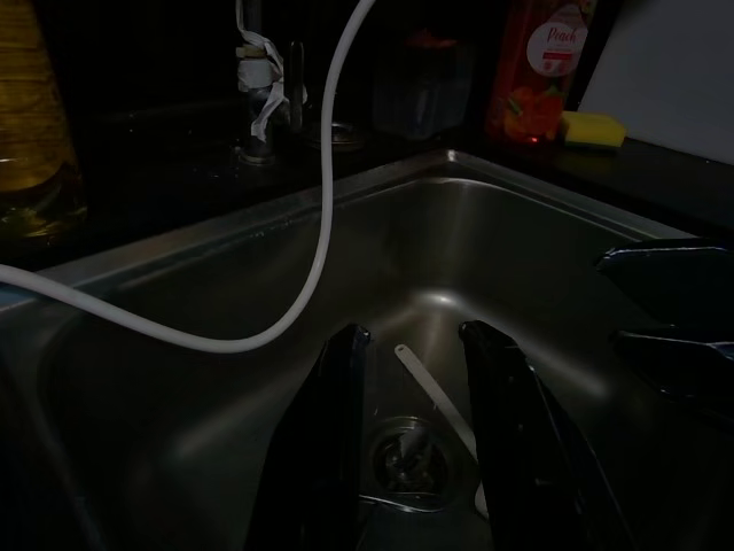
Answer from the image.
Which is farther out, pixel (169,285) or pixel (447,270)?
Answer: I think pixel (447,270).
Tell me if pixel (594,366) is farther away than pixel (458,513).
Answer: yes
What's the camera depth reading for pixel (563,57)?
Answer: Its depth is about 54.1 cm.
Depth reading at pixel (340,62)?
Answer: Looks like 38.7 cm.
i need the depth for pixel (375,299)
Answer: I'd say 57.3 cm.
Distance from pixel (594,366) to pixel (458,513)?
Answer: I'd say 24.0 cm.
